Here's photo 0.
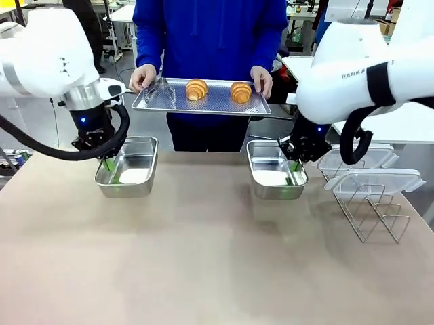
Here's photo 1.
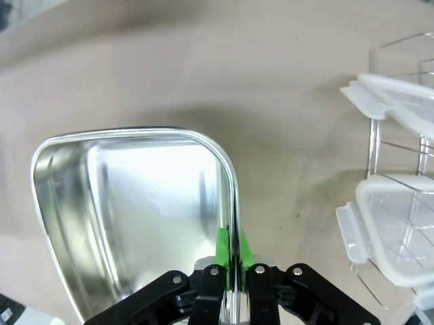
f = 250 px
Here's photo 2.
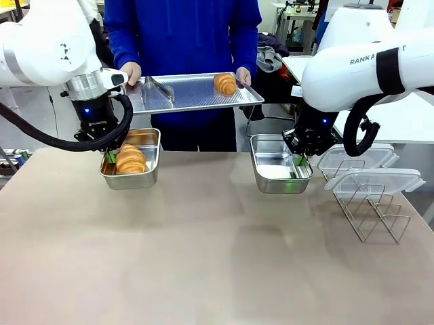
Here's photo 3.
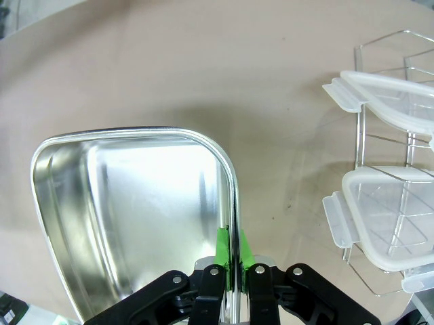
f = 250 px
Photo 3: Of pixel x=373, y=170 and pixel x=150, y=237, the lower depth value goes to pixel x=373, y=170.
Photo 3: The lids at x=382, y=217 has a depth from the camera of 29.6 centimetres.
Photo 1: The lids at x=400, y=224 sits 27.4 centimetres from the camera.
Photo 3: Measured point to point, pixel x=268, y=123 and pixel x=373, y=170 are 14.0 centimetres apart.
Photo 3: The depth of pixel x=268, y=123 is 28.3 centimetres.
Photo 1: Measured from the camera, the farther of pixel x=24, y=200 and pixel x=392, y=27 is pixel x=24, y=200.
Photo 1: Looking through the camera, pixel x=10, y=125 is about 29.3 centimetres away.
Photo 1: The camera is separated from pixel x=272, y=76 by 25.1 centimetres.
